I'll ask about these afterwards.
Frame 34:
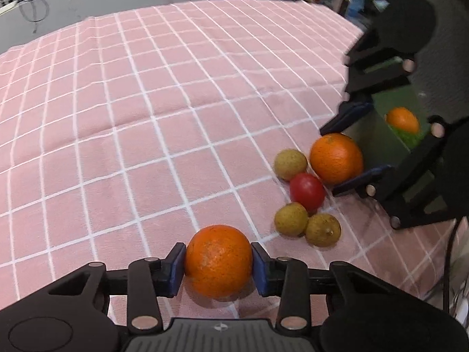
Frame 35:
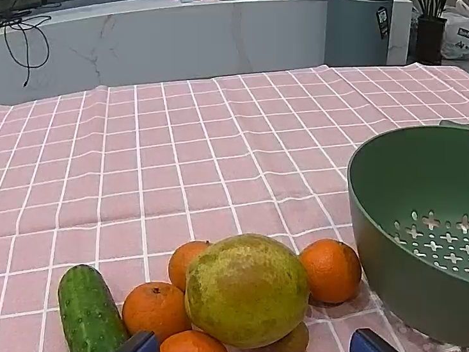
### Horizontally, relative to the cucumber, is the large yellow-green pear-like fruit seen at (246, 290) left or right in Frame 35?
right

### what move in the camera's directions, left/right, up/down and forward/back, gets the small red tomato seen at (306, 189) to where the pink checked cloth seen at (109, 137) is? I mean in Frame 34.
left 165 mm, up 48 mm and forward 36 mm

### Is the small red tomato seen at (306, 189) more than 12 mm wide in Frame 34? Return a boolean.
true

